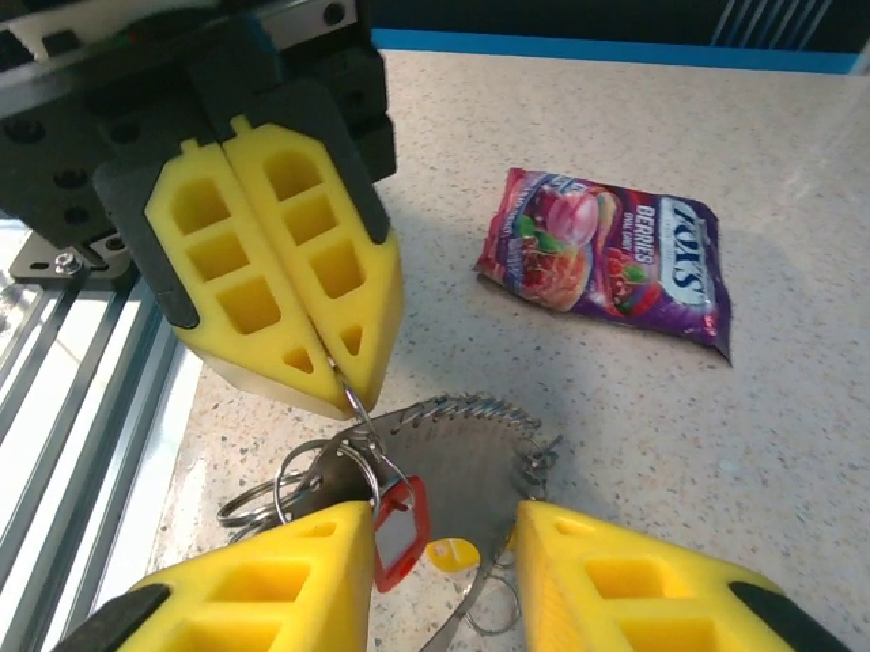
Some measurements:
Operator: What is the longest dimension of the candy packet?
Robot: Approximately 156 millimetres
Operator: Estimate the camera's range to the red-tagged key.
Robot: Approximately 126 millimetres
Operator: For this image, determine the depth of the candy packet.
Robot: Approximately 328 millimetres
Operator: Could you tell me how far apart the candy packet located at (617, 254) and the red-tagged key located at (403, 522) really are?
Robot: Approximately 253 millimetres
